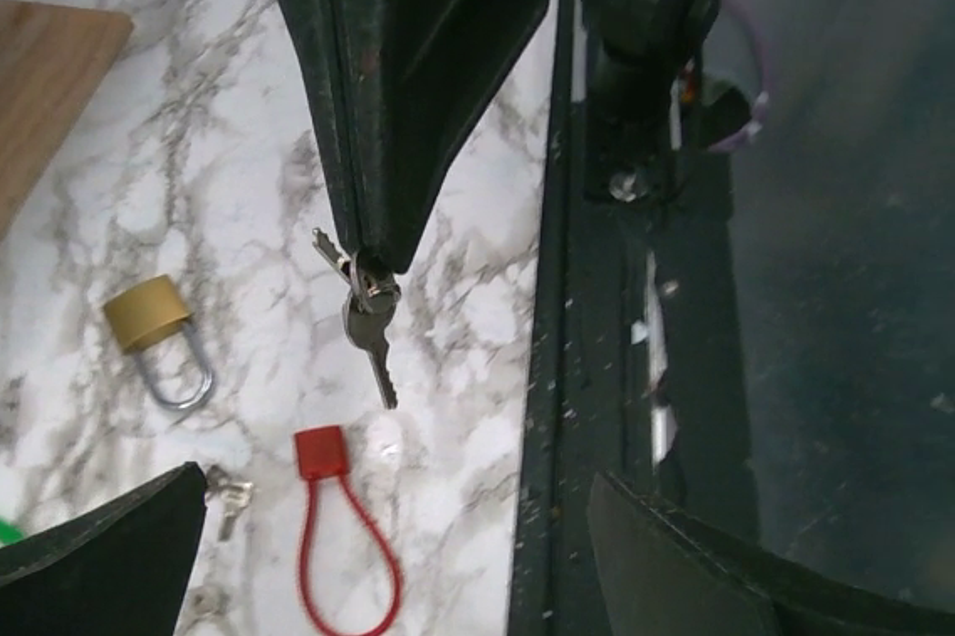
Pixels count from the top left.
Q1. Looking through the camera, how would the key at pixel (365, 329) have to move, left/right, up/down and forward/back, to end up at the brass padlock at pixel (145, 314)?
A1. 19 centimetres left, 5 centimetres up, 34 centimetres forward

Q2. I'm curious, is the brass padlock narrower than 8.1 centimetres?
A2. yes

